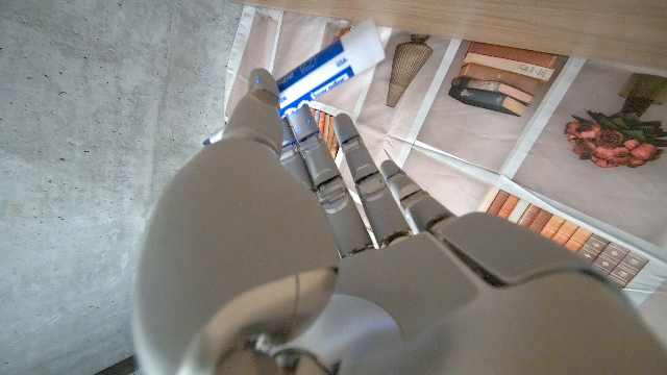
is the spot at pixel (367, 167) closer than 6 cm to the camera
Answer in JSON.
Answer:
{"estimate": false}
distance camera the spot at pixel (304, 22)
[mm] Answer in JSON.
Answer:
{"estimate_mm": 637}
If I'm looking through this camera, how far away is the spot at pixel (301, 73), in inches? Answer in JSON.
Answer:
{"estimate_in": 5.1}
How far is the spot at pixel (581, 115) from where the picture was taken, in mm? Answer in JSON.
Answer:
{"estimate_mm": 329}
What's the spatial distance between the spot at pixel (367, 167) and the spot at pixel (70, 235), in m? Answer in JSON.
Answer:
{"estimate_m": 1.104}
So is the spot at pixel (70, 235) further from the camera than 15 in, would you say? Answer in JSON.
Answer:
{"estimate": true}
